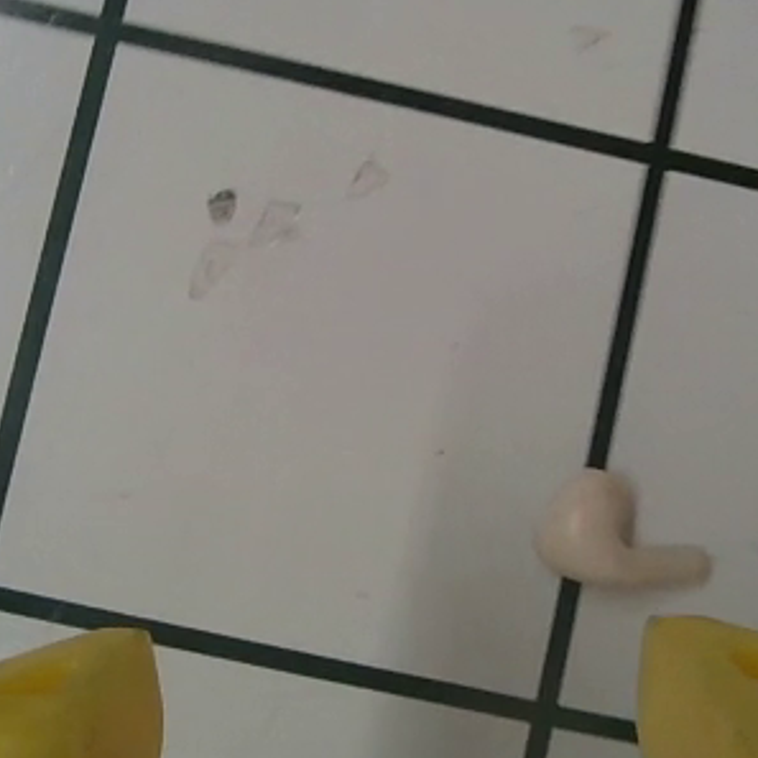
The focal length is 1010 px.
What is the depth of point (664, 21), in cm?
18.2
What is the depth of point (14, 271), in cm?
17.4
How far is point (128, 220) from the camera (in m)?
0.175
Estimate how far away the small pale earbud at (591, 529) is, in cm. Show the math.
Actual size ~ 2.4 cm
Endpoints: (554, 497), (659, 586)
Size in pixels = sqrt((659 - 554)**2 + (586 - 497)**2) = 138 px
Distance from the camera = focal length * actual size / size in pixels = 1010 * 2.4 / 138 = 17.6 cm
